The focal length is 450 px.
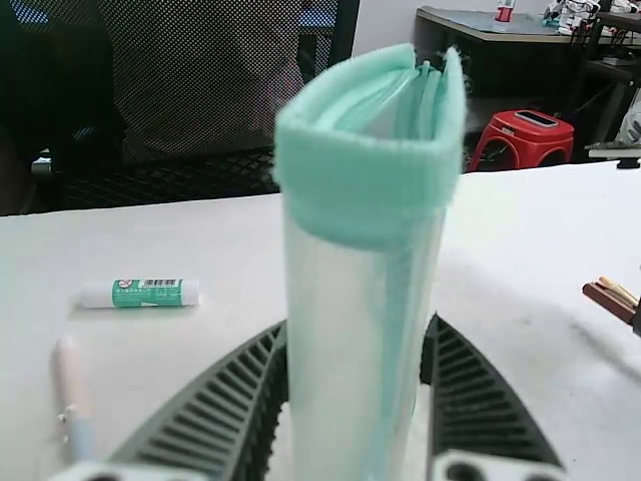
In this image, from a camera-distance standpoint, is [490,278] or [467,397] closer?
[467,397]

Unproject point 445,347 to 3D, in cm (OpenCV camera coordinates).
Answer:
(3.3, 2.8, 11.3)

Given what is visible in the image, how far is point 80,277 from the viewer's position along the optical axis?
1.196 ft

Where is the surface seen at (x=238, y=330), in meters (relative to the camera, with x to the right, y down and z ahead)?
(-0.052, 0.068, 0.326)

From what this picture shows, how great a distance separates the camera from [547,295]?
404mm

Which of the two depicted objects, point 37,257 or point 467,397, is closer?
point 467,397

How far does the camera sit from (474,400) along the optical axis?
0.307ft

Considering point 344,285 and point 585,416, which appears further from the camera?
point 585,416

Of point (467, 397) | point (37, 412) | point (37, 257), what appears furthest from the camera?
point (37, 257)

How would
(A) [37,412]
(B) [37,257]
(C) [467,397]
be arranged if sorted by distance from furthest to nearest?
(B) [37,257], (A) [37,412], (C) [467,397]

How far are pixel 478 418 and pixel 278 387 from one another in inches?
1.95

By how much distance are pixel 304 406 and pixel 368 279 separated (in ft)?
0.153

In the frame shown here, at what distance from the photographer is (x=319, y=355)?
0.367ft

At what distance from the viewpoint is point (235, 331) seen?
32.5 cm

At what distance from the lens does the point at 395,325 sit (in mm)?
104

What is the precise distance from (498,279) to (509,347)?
84mm

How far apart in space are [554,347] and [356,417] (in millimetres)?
294

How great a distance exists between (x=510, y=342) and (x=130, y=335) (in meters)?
0.282

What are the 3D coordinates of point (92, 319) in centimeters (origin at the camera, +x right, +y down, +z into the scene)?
(-15.7, 6.0, 32.8)

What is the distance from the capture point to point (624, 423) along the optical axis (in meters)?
0.301

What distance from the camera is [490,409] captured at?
0.091 meters

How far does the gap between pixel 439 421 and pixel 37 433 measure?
10.08 inches

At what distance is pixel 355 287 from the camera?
3.88 inches
